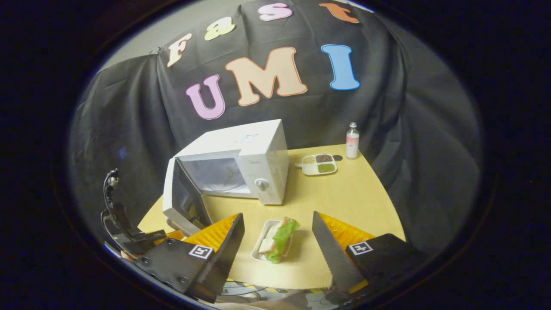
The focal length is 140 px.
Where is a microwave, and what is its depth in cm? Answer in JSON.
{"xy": [232, 164], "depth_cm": 69.2}
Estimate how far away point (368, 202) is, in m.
0.349
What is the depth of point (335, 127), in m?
0.633
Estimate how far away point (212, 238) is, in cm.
8.4
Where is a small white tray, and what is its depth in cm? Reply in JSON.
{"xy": [311, 170], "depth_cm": 55.7}
